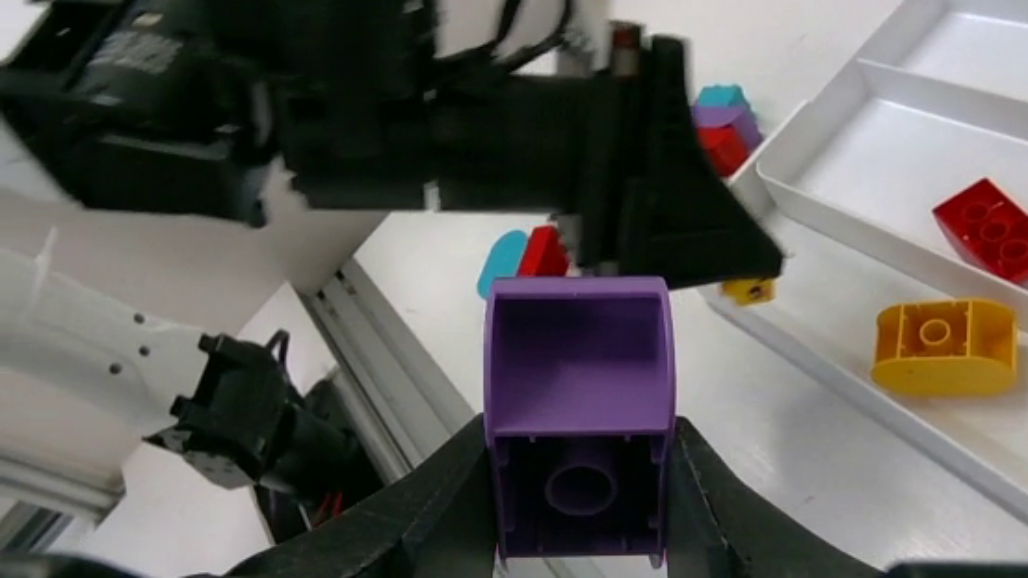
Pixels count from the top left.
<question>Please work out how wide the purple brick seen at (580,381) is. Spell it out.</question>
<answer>Three centimetres.</answer>
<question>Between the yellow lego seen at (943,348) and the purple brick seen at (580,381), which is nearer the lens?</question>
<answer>The purple brick.</answer>
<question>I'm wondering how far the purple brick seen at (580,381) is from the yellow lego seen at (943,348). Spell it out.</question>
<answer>Twenty-six centimetres.</answer>
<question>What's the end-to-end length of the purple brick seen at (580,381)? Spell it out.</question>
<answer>Five centimetres.</answer>
